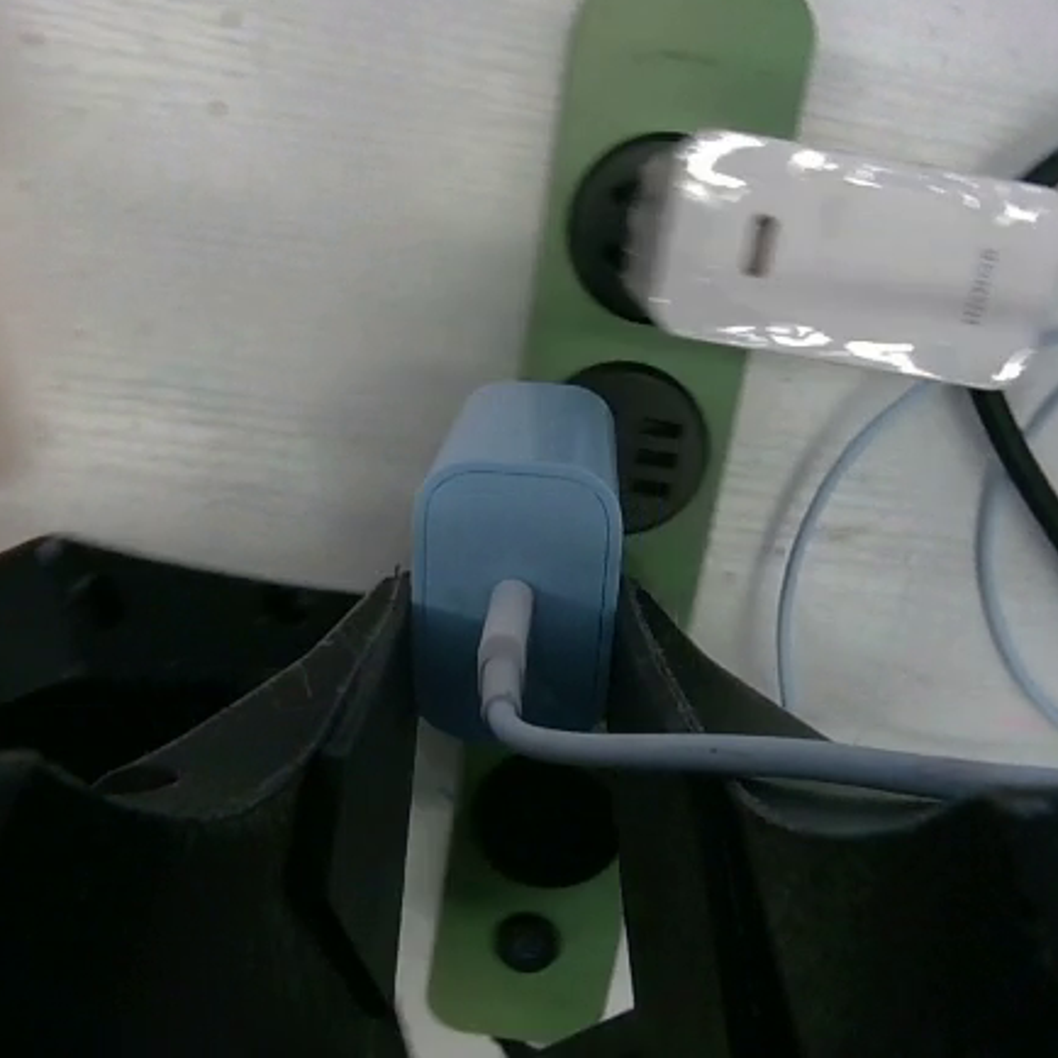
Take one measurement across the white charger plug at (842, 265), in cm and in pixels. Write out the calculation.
Physical span ≈ 2.8 cm
Endpoints: (826, 358), (862, 156)
Span in pixels = √((862 - 826)² + (358 - 156)²) = 205 px
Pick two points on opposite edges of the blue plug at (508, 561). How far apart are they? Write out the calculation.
Physical span ≈ 2.7 cm
Endpoints: (415, 561), (620, 561)
Span in pixels = 620 - 415 = 205 px
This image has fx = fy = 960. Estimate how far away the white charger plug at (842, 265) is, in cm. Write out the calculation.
Depth = focal length · physical span / span in pixels = 960 · 2.8 / 205 = 13.1 cm
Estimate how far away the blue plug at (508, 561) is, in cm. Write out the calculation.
Depth = focal length · physical span / span in pixels = 960 · 2.7 / 205 = 12.6 cm
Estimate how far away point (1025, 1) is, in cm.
20.2
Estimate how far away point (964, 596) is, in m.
0.238
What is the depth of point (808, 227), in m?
0.132
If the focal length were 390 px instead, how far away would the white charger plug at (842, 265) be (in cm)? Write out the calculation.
Depth = focal length · physical span / span in pixels = 390 · 2.8 / 205 = 5.3 cm
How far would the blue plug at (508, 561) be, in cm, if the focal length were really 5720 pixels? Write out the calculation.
Depth = focal length · physical span / span in pixels = 5720 · 2.7 / 205 = 75.3 cm
